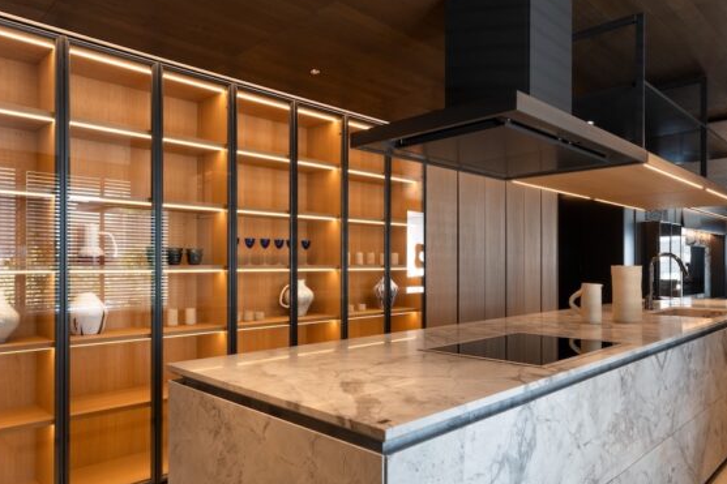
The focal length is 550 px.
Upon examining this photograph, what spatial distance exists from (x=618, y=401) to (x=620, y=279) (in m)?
1.38

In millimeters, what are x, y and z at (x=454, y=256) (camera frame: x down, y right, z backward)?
(127, 786, -4883)

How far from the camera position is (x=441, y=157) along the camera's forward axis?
2885 millimetres

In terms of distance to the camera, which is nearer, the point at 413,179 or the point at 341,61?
the point at 341,61

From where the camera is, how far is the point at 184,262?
330cm

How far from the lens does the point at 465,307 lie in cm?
498

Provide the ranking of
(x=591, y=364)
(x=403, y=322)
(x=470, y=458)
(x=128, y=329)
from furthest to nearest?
(x=403, y=322), (x=128, y=329), (x=591, y=364), (x=470, y=458)

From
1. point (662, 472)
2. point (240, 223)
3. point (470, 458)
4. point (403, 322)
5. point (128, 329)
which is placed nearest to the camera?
point (470, 458)

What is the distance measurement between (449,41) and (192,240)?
1.87 meters

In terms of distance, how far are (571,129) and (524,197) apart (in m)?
3.48

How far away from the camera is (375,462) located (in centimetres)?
121

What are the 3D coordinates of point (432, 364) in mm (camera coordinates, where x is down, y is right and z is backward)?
(430, 239, -1954)

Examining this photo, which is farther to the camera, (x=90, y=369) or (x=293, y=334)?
(x=293, y=334)

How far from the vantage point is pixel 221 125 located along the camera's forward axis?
137 inches

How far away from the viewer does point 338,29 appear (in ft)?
9.18

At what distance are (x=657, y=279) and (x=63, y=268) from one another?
7922 mm

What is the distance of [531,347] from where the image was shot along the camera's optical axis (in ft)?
7.66

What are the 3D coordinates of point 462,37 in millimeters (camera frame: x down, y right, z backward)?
(-907, 435, -2511)

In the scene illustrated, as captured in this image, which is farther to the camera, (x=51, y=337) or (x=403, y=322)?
(x=403, y=322)

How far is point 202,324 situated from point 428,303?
1986 millimetres

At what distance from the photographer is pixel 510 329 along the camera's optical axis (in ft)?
9.92

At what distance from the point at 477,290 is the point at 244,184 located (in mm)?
2390

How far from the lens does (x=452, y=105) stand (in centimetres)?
258
